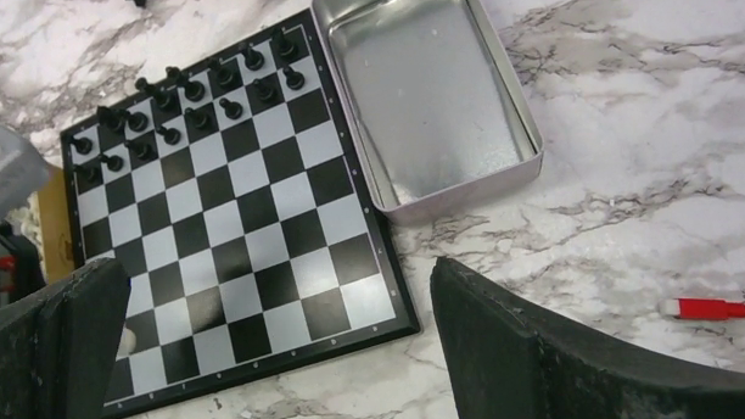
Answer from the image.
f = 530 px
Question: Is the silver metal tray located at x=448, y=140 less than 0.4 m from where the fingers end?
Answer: yep

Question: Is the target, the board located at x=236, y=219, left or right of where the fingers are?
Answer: left

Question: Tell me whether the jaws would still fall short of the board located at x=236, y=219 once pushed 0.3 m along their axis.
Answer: nope

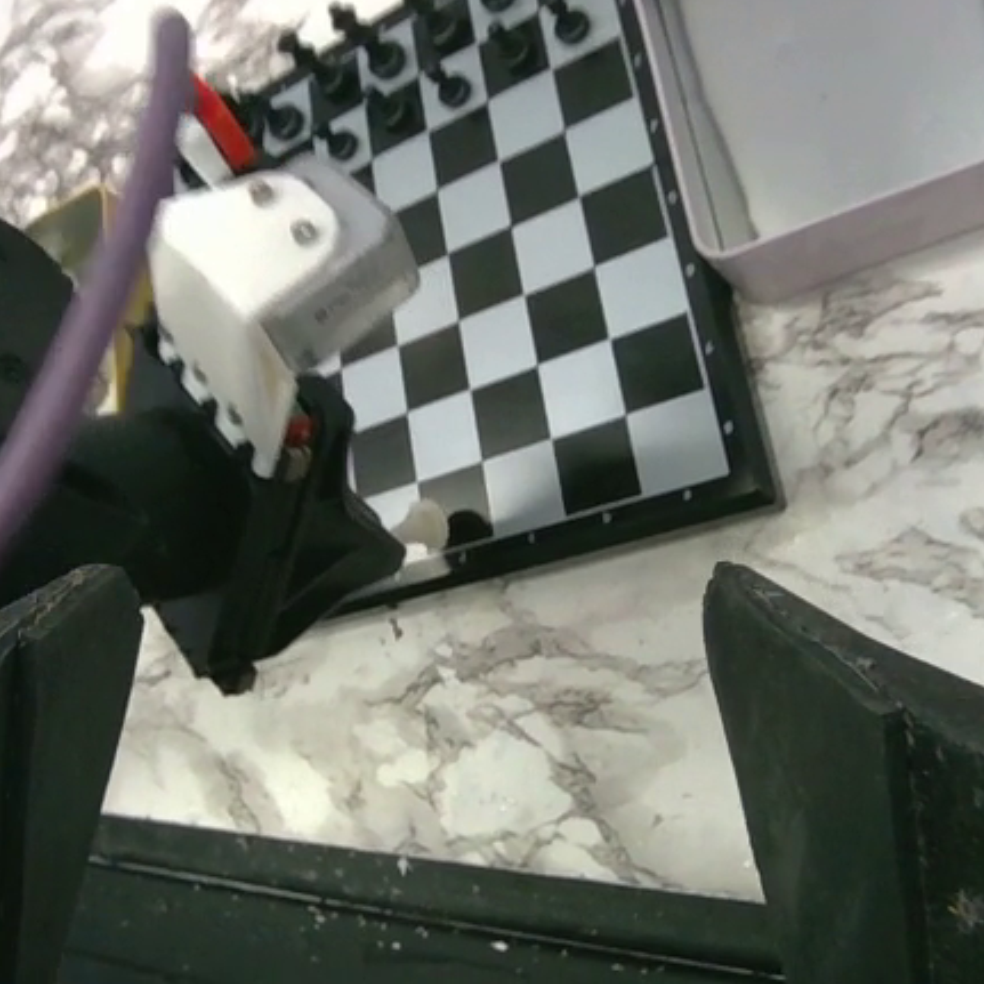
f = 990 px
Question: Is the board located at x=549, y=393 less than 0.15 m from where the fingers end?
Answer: nope

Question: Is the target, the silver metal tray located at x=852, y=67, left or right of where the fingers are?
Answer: right

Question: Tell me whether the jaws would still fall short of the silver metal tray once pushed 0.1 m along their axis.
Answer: yep

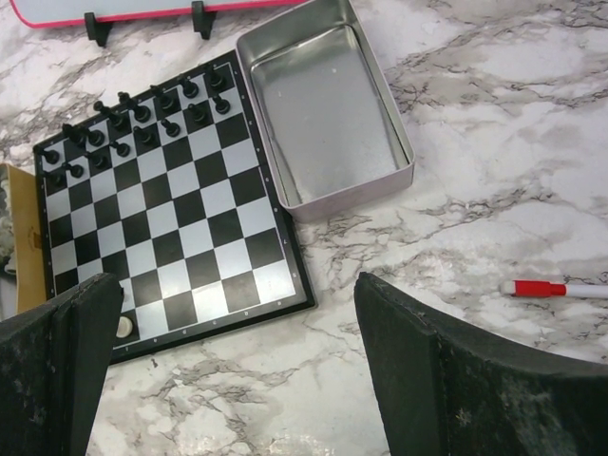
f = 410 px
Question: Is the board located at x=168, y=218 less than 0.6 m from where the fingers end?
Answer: yep

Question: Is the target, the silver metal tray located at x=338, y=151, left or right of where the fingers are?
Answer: right

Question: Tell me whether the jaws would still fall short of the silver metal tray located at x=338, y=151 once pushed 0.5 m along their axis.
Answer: nope

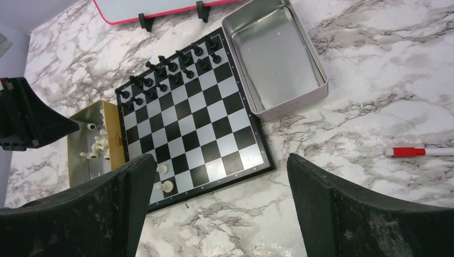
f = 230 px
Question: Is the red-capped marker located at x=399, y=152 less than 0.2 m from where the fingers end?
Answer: nope

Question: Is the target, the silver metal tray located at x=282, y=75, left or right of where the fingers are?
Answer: right

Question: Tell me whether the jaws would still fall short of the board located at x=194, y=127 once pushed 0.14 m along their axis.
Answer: yep

